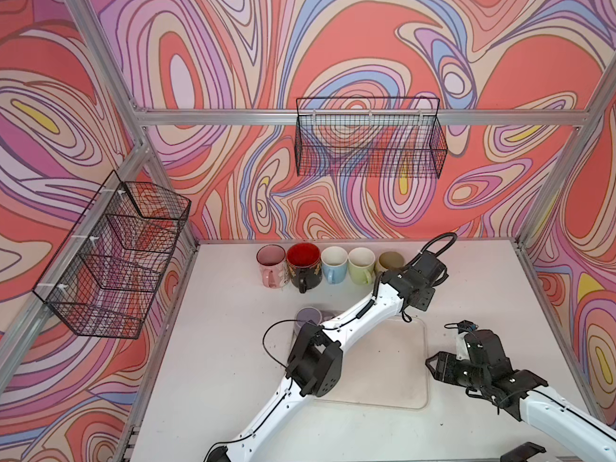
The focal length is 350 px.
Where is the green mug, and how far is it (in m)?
(361, 266), 1.028 m
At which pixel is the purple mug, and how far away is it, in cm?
(308, 314), 94.0 cm
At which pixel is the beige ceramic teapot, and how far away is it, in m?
(383, 260), 1.092 m
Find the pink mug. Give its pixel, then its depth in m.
(271, 259), 1.064 m
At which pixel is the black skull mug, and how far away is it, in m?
(304, 265), 1.020 m
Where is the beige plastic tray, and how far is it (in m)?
(387, 367), 0.917 m
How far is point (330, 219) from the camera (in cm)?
120.8
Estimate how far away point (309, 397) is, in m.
0.65
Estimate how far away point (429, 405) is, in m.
0.86
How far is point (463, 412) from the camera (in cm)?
86.3
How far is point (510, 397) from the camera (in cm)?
60.7
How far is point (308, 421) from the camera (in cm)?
86.5
